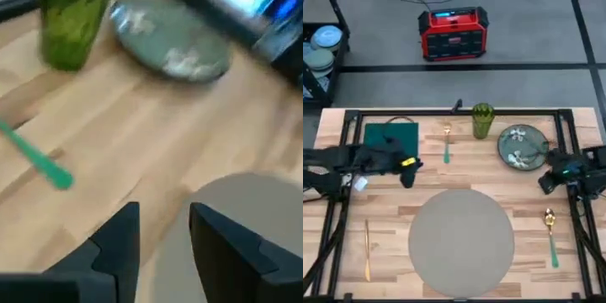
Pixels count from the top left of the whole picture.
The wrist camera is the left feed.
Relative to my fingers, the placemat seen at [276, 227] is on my right.
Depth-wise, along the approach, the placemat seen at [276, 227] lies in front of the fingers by 24 cm.
